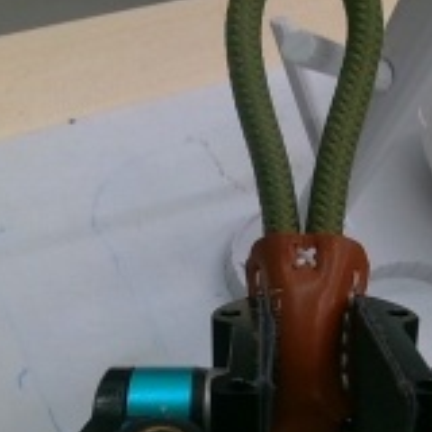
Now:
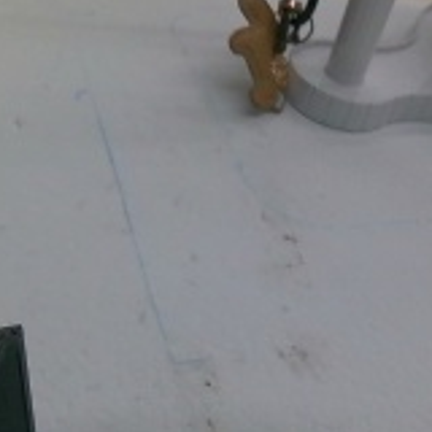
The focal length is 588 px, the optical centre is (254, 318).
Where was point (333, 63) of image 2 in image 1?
hidden
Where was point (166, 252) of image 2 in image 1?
out of view
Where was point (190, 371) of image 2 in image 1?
out of view
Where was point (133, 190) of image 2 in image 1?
out of view
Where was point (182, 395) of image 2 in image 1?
out of view
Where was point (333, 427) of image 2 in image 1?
out of view
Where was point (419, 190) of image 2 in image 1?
hidden
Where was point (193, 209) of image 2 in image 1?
out of view
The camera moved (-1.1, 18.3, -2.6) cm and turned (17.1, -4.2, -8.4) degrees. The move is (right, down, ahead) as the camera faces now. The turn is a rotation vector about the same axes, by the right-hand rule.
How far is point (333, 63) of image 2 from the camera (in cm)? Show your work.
Same point in image 1: hidden, so can't triangulate
Estimated depth ≈ 28.8 cm
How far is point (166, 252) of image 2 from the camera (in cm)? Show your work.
Same point in image 1: out of view, so can't triangulate
Estimated depth ≈ 21.9 cm
